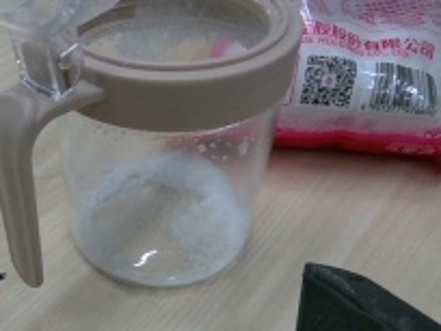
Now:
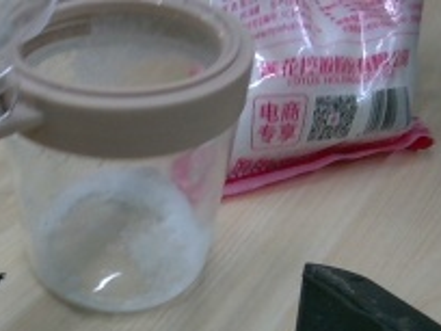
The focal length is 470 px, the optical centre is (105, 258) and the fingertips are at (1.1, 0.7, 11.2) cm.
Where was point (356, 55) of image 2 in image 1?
[398, 39]
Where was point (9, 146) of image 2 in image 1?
[63, 123]
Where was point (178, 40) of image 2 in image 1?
[221, 19]
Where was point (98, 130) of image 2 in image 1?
[155, 104]
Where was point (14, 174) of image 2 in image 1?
[63, 153]
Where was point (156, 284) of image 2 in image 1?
[199, 260]
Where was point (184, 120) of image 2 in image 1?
[234, 93]
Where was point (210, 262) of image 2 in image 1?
[251, 239]
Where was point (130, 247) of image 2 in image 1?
[171, 226]
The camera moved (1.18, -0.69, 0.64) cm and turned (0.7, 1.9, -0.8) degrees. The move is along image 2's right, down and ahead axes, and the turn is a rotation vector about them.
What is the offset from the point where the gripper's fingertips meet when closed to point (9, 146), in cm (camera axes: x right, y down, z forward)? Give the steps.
Match in image 1: (63, 123)
Lens distortion: small
With the camera's turn undone = (63, 123) rotated by (-0.7, -1.9, 0.8) degrees = (49, 128)
Parallax in x = 49 − 9 = 40 px
Pixels from centre = 49 − 105 = -56 px
Depth = (focal length × move right − pixels from centre × move ahead) / parallax = (470 × 1.18 − (-56) × 0.64) / 40 = (554.6 − (-35.84)) / 40 = 590.44 / 40 = 14.8 cm
Right of the camera = (x − centre x) × depth / focal length = (9 − 105) × 14.8 / 470 = -3.0 cm
Down from the camera = (y − centre y) × depth / focal length = (146 − 258) × 14.8 / 470 = -3.5 cm
Offset = (right, down, depth) − fingertips = (-3.0, -3.5, 14.8) − (1.1, 0.7, 11.2) = (-4.1, -4.2, 3.6) cm
Between the fingers? no
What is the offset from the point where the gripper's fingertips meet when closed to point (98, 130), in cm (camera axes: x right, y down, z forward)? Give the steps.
Match in image 1: (155, 104)
Lens distortion: small
With the camera's turn undone = (155, 104) rotated by (-0.7, -1.9, 0.8) degrees = (141, 111)
Parallax in x = 141 − 98 = 43 px
Pixels from centre = 141 − 105 = 36 px
Depth = (focal length × move right − pixels from centre × move ahead) / parallax = (470 × 1.18 − 36 × 0.64) / 43 = (554.6 − 23.04) / 43 = 531.56 / 43 = 12.4 cm
Right of the camera = (x − centre x) × depth / focal length = (98 − 105) × 12.4 / 470 = -0.2 cm
Down from the camera = (y − centre y) × depth / focal length = (130 − 258) × 12.4 / 470 = -3.4 cm
Offset = (right, down, depth) − fingertips = (-0.2, -3.4, 12.4) − (1.1, 0.7, 11.2) = (-1.3, -4.1, 1.2) cm
Between the fingers? no
